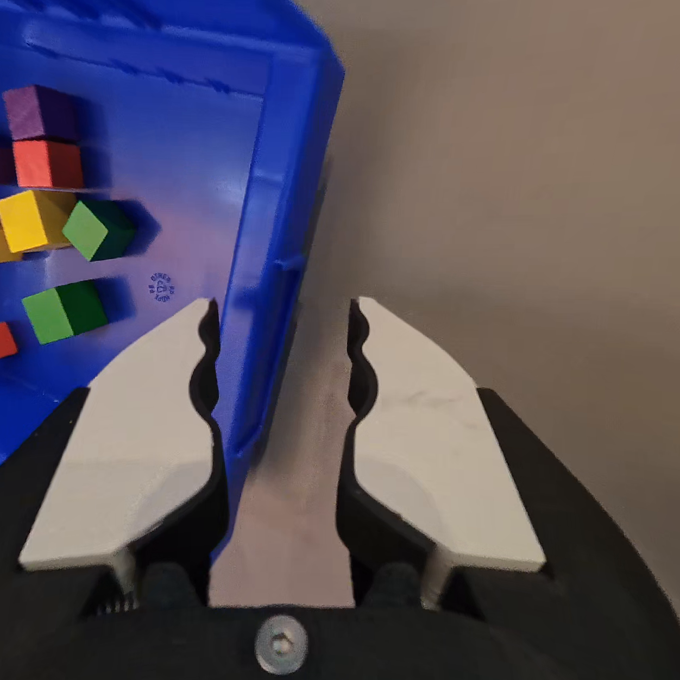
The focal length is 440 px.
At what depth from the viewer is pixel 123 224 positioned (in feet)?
0.64

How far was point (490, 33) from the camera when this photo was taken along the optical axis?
154mm

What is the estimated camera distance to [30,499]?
2.46 inches

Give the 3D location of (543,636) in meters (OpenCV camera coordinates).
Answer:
(0.024, 0.036, 0.057)

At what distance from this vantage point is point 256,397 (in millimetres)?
169

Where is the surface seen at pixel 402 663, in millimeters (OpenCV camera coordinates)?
(6, 35, 49)

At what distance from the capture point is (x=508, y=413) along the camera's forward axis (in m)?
0.09

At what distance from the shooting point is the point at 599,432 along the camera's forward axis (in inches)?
7.08

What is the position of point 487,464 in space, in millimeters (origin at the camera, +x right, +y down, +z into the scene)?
(24, 21, 79)

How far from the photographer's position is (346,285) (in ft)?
0.62

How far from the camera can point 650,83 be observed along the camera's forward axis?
0.15m

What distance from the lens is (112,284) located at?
0.21 meters
